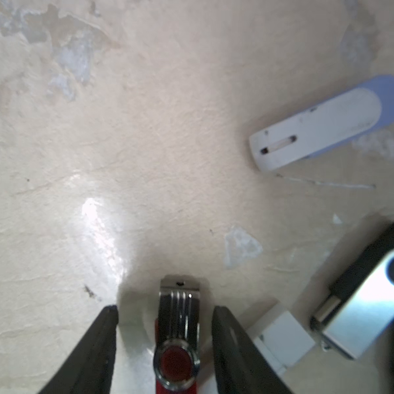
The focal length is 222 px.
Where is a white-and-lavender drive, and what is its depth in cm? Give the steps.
Location: (331, 122)
Opposite edges: (320, 102), (339, 145)
Size in the image = √((339 − 320)² + (145 − 102)²) = 47 px
Physical size ≈ 1.8 cm
Distance from the camera = focal length × physical size ÷ size in the image = 222 × 1.8 ÷ 47 = 8.5 cm
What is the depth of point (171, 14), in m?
0.10
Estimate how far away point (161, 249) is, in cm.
10.2
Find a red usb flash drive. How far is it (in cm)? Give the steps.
Location: (179, 337)
Opposite edges: (154, 334), (199, 334)
Size in the image = 199 − 154 = 45 px
Physical size ≈ 1.8 cm
Distance from the camera = focal length × physical size ÷ size in the image = 222 × 1.8 ÷ 45 = 8.9 cm
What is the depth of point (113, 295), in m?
0.10
